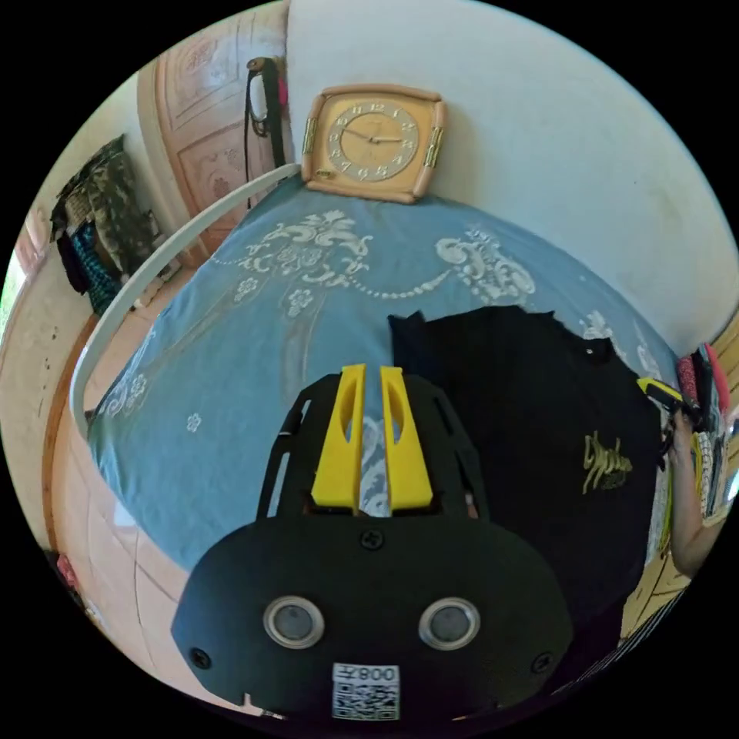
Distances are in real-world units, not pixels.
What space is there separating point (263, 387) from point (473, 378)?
0.28m

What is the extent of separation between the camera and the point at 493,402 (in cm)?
26.9

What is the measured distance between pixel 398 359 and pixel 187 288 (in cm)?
45.8

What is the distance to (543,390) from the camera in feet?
0.93

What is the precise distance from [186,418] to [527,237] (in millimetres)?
967

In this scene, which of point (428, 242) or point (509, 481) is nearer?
point (509, 481)

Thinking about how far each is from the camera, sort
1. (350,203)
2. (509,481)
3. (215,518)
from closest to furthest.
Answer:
1. (215,518)
2. (509,481)
3. (350,203)

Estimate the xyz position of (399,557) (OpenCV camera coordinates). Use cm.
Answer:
(0.7, 4.6, 4.2)

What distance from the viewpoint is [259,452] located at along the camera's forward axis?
0.23 metres

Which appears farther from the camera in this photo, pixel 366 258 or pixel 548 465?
pixel 366 258

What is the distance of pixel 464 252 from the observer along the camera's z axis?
42.0cm

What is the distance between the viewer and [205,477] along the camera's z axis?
20.4cm

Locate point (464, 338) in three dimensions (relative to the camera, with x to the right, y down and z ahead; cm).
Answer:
(13.9, -5.7, 30.8)

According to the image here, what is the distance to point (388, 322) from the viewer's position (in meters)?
0.32

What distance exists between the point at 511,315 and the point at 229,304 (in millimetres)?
506

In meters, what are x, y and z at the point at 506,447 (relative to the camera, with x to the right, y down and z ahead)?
(0.178, 0.096, 0.246)

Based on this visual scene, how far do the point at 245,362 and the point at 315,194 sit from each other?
59.1cm

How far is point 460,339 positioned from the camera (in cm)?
30.7

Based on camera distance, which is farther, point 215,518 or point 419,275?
point 419,275

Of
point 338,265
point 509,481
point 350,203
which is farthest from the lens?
point 350,203

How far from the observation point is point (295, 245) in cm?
39.5

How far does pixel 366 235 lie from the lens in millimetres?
417

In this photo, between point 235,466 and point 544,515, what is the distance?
0.42 meters
